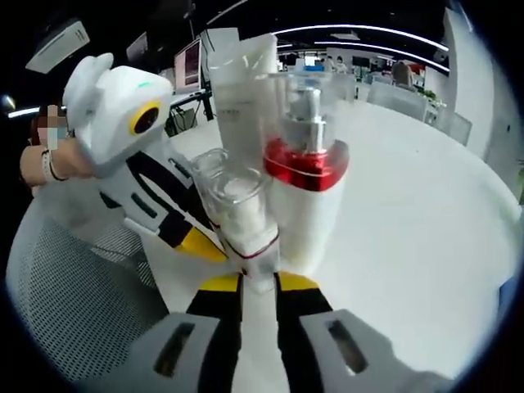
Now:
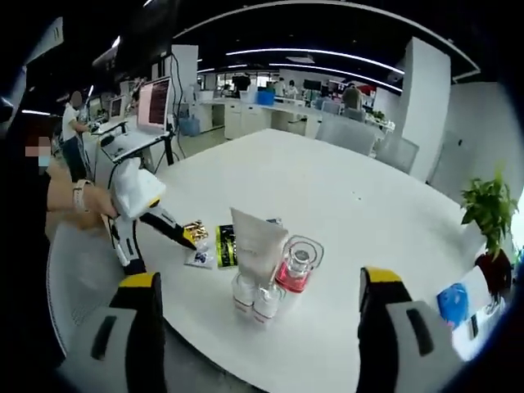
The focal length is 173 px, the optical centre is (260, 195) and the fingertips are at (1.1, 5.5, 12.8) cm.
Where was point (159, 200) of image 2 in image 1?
[157, 110]
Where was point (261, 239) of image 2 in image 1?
[244, 81]
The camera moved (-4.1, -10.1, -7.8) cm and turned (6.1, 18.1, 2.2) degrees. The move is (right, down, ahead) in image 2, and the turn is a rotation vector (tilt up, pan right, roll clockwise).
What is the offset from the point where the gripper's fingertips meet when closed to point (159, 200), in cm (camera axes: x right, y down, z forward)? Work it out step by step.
In image 1: (157, 110)
Lens distortion: too large to triangulate
Depth ~ 22.2 cm
Right of the camera ~ -14.8 cm
Down from the camera ~ 0.7 cm
From the fingertips = (right, down, depth) - fingertips = (-14.8, 0.7, 22.2) - (1.1, 5.5, 12.8) = (-15.9, -4.8, 9.4) cm
Is that point where the fingertips would close? no
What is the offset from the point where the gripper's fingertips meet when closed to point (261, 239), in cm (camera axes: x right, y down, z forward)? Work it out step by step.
In image 1: (244, 81)
Lens distortion: too large to triangulate
Depth ~ 16.2 cm
Right of the camera = (x - centre x) * depth / focal length = (261 - 260) * 16.2 / 173 = 0.1 cm
Down from the camera = (y - centre y) * depth / focal length = (239 - 195) * 16.2 / 173 = 4.1 cm
From the fingertips = (right, down, depth) - fingertips = (0.1, 4.1, 16.2) - (1.1, 5.5, 12.8) = (-1.0, -1.4, 3.4) cm
Is that point where the fingertips would close? no
